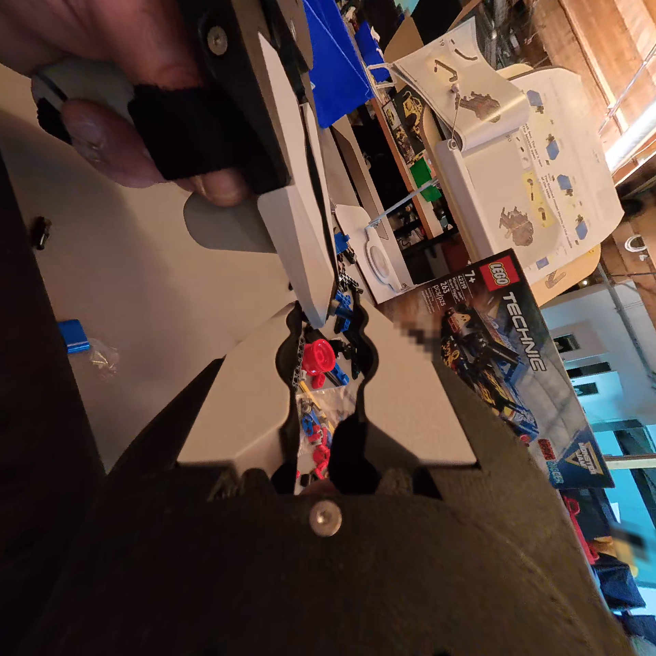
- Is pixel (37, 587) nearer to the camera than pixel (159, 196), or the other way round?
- pixel (37, 587)
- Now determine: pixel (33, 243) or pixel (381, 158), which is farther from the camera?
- pixel (381, 158)
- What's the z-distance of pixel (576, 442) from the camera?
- 282 mm
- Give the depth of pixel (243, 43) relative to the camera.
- 71 mm
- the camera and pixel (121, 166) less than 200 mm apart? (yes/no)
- yes
